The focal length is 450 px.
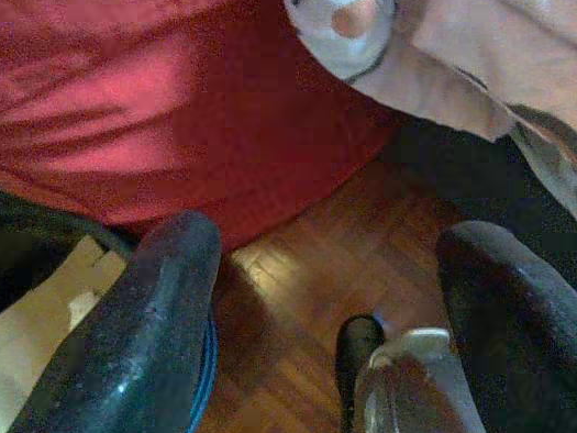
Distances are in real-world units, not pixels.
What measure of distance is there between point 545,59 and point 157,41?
0.610 ft

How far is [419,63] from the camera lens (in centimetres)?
24.2

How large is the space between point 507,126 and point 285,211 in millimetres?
214

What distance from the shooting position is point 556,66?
0.211 m

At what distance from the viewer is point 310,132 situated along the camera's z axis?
1.131 ft

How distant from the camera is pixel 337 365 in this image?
0.607 meters

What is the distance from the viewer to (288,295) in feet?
2.068

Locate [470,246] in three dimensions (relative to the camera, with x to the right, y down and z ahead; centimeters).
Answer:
(3.7, 0.6, 8.9)

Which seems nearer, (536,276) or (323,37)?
(536,276)

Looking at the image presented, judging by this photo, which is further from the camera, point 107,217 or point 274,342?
point 274,342

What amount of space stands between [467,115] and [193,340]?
25.2cm

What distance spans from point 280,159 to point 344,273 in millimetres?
311

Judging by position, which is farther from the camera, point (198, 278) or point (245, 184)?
point (245, 184)

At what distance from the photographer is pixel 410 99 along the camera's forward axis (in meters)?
0.268

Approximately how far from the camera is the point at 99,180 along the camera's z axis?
26.8 centimetres

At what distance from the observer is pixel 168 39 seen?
20.0cm

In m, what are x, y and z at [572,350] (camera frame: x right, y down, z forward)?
(0.040, 0.019, 0.060)

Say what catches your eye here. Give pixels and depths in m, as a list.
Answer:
- red cushion [110,84]: 0.207 m
- wooden floor [296,303]: 0.628 m
